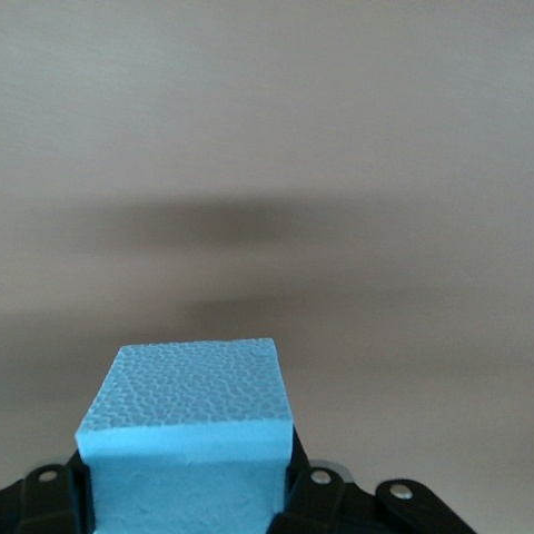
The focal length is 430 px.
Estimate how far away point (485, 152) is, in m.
0.279
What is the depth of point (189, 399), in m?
0.131
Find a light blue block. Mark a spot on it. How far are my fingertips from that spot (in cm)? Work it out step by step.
Where the fingertips would meet: pixel (196, 434), depth ≈ 16.4 cm
Light blue block: pixel (184, 434), depth ≈ 11.9 cm
Ahead = object depth - fingertip depth = 11.9 - 16.4 = -4.5 cm
Right of the fingertips ≈ -0.1 cm
Down from the fingertips ≈ -1.7 cm
Total distance = sqrt(ahead^2 + right^2 + down^2) = sqrt((-4.5)^2 + (-0.1)^2 + (-1.7)^2) = 4.8 cm
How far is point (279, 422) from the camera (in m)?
0.119
